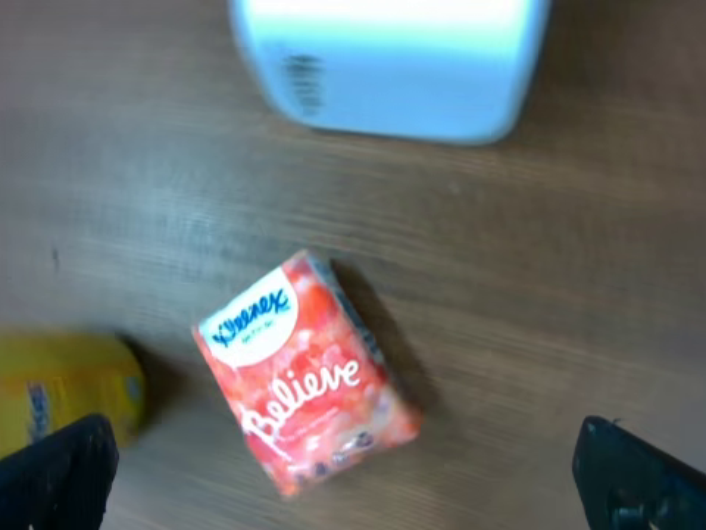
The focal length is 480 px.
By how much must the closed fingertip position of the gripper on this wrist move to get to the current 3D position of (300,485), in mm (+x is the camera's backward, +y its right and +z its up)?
(-69, -16, -41)

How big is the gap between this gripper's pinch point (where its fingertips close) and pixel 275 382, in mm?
70

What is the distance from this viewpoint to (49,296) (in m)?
0.217

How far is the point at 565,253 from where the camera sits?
0.181 metres

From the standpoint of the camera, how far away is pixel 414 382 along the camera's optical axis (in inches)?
7.27

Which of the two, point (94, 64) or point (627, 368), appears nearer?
point (627, 368)

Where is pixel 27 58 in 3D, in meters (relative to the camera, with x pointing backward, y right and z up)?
(-0.236, -0.165, 0.105)

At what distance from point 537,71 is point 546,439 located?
0.465ft

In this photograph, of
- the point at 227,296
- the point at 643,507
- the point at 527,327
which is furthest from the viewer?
the point at 227,296

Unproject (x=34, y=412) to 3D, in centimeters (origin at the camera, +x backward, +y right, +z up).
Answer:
(-14.5, -9.9, -4.6)

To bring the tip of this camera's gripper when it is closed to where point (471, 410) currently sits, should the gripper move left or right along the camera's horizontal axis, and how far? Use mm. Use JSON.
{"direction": "right", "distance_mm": 46}

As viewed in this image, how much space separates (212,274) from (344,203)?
0.211 feet

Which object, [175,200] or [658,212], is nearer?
[658,212]

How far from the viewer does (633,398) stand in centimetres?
17.1

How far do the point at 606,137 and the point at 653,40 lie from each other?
43mm

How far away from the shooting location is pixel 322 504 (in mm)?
185

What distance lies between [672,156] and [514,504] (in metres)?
0.141

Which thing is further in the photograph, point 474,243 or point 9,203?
point 9,203

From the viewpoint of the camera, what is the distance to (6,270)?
222 mm

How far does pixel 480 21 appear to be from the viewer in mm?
133

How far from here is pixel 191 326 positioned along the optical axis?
8.00 inches

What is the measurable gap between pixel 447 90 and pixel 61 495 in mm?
147

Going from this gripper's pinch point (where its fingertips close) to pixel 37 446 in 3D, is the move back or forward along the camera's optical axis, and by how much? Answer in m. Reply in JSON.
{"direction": "back", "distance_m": 0.020}

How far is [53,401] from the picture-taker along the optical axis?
153mm

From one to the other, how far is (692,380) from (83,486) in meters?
0.188

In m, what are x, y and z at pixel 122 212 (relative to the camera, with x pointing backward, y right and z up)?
(-0.215, -0.105, 0.024)

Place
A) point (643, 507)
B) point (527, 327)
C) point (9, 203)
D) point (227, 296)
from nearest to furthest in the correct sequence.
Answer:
point (643, 507) → point (527, 327) → point (227, 296) → point (9, 203)
